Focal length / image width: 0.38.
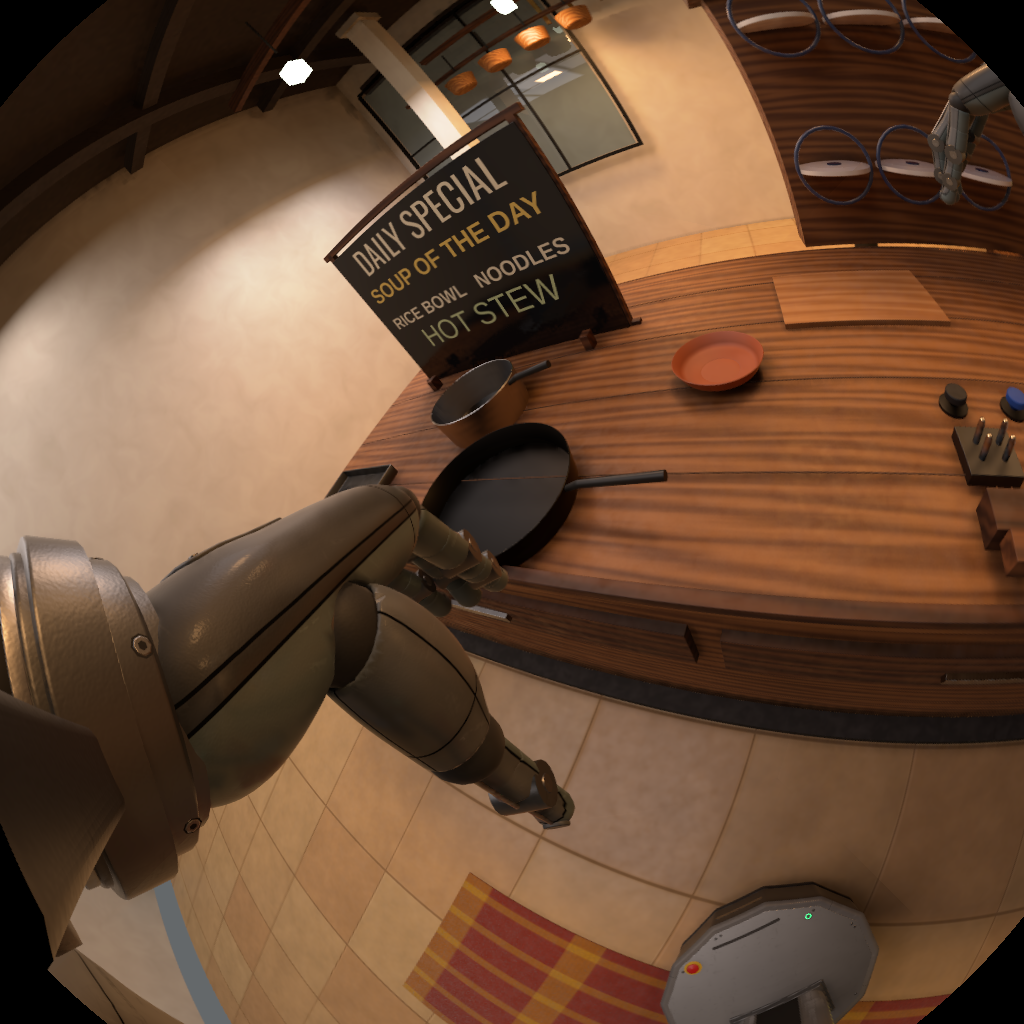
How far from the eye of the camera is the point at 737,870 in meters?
0.702

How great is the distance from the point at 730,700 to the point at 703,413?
0.918 m

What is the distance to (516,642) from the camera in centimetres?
155.5

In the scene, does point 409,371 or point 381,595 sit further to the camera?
point 409,371

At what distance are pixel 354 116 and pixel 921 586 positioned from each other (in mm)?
7009

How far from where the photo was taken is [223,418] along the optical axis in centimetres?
287.4

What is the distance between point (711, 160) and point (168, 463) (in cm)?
629.9

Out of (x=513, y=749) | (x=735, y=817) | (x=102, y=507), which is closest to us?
(x=513, y=749)

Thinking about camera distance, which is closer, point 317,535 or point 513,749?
point 317,535

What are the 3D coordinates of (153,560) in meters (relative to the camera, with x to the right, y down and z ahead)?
(-3.102, 0.420, 2.385)

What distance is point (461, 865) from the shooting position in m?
1.129

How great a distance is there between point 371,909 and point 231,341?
4397 millimetres

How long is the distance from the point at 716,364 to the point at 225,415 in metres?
3.794

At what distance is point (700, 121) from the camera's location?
7.783 feet

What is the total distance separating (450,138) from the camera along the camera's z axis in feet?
8.829

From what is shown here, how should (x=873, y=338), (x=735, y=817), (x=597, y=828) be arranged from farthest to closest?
1. (x=597, y=828)
2. (x=735, y=817)
3. (x=873, y=338)

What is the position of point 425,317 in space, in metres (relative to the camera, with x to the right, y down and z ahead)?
(-0.369, -0.830, 1.511)

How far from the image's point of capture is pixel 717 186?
9.764 ft

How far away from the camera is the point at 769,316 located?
2.829 ft

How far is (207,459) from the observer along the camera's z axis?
2783mm

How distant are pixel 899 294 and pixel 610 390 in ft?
3.195

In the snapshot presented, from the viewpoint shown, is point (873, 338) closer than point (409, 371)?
Yes

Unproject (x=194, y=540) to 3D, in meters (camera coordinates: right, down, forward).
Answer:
(-2.831, 0.254, 2.704)
